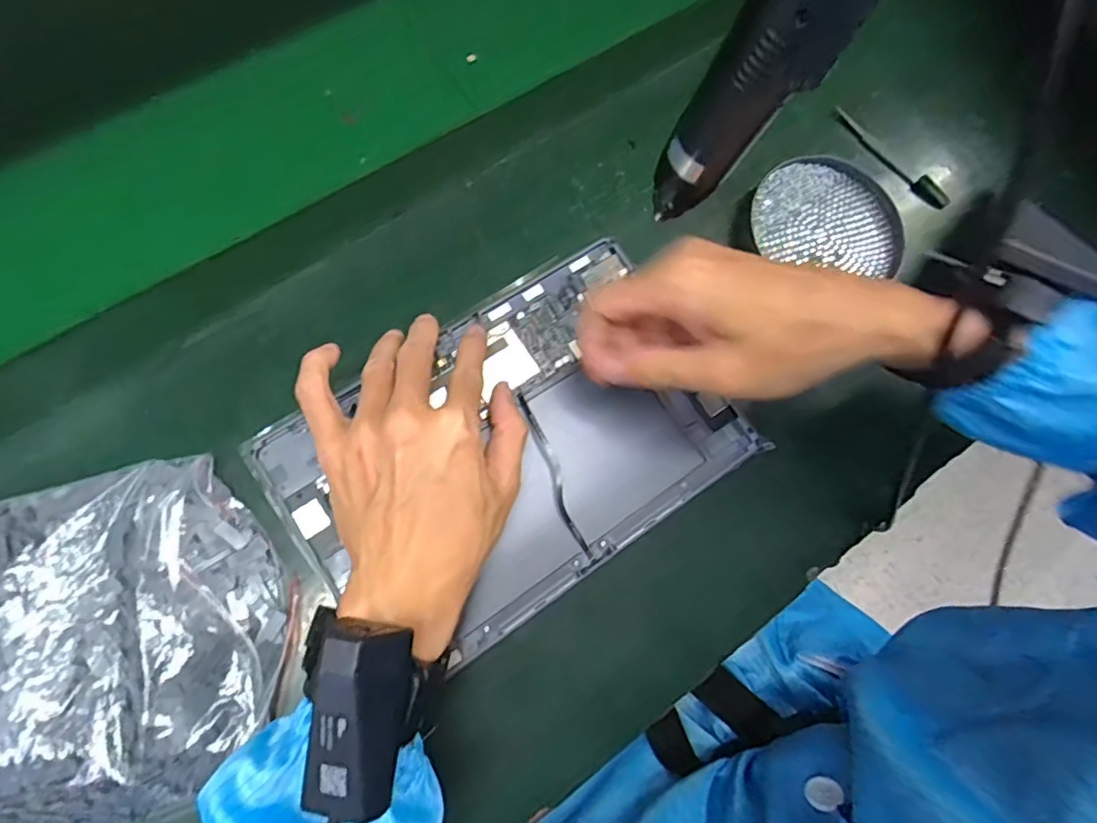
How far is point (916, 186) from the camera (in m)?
0.455
